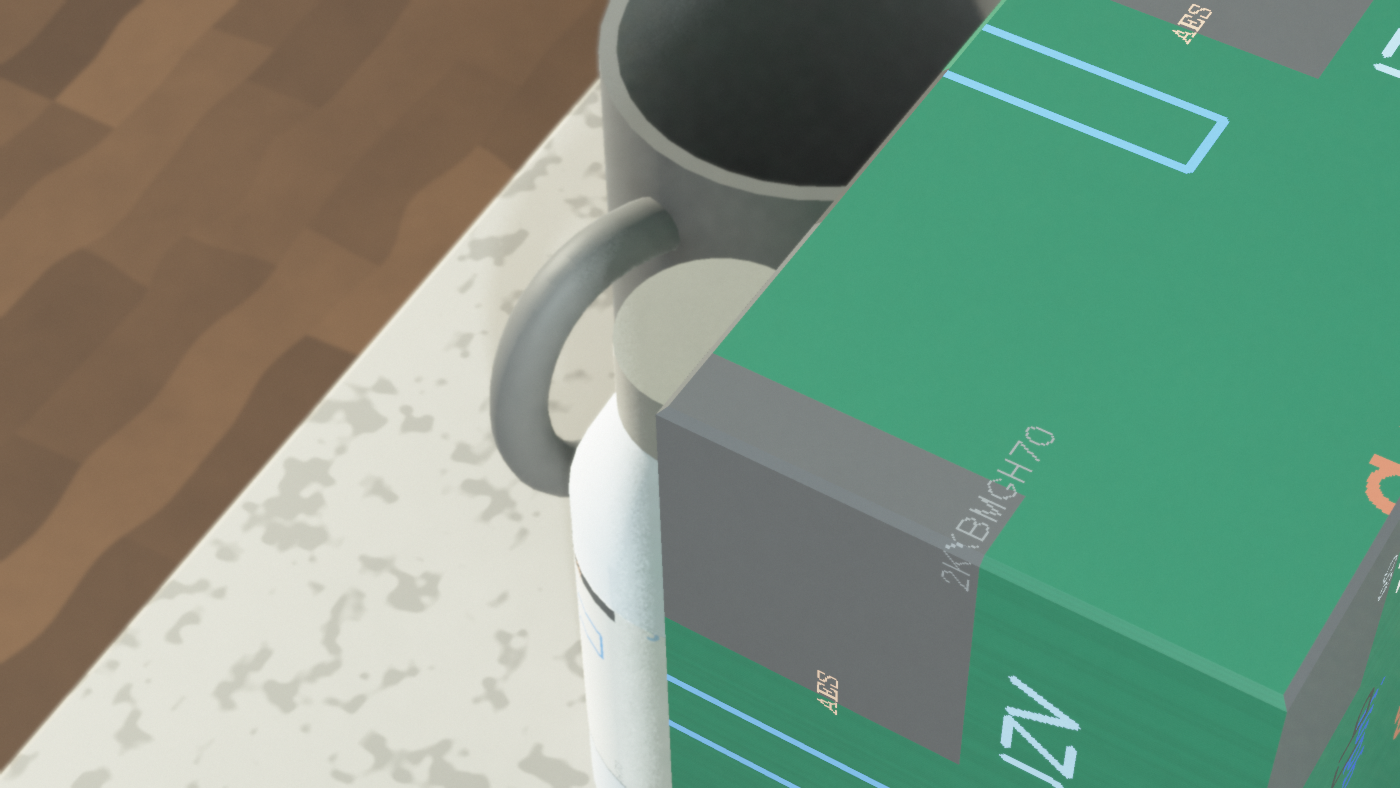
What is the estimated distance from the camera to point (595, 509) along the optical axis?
39.6 cm

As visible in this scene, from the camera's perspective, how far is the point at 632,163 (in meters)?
0.441

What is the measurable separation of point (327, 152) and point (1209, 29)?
1.653m

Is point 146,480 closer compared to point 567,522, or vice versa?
point 567,522

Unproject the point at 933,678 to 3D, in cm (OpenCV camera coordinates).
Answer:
(2.0, 2.5, 23.6)

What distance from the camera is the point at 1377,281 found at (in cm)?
24.0

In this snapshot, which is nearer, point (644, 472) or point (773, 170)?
point (644, 472)

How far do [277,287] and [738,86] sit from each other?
4.370 feet

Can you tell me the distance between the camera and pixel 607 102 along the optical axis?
44.4cm

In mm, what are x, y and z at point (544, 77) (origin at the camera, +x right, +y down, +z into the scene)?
(-111, -226, 1929)

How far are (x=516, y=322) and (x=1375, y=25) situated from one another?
0.647 ft

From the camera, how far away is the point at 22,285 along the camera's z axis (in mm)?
1803

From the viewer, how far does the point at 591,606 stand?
1.346 ft

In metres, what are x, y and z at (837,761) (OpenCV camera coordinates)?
(0.013, 0.035, 0.255)

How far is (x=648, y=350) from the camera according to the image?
0.379 meters

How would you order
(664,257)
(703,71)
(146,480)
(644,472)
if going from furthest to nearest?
(146,480)
(703,71)
(664,257)
(644,472)

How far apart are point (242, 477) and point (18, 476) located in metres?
0.141

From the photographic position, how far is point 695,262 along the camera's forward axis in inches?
15.35

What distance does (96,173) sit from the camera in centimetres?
187.2

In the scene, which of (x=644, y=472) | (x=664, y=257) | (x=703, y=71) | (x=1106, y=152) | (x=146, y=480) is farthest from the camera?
(x=146, y=480)

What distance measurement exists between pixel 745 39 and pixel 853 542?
271 millimetres
